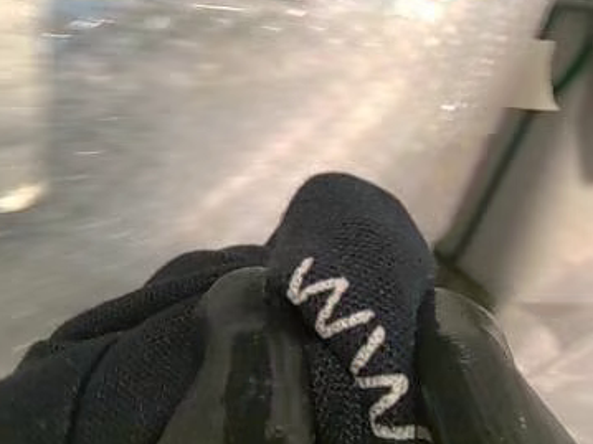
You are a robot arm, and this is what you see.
Camera distance of the garment at x=352, y=273? (Unit: inches)

3.0 inches

How long would a straight line from the garment at x=352, y=273 to the point at x=382, y=373 be? (Unit: inches)

0.5 inches

Camera-to-point at x=208, y=169 range? (Unit: inches)

7.3 inches

Estimate how far from the lens the point at x=346, y=256 is. (Unit: inches)

3.0 inches

Is the point at x=75, y=51 more distant from the camera than 3 inches? (yes/no)

Yes

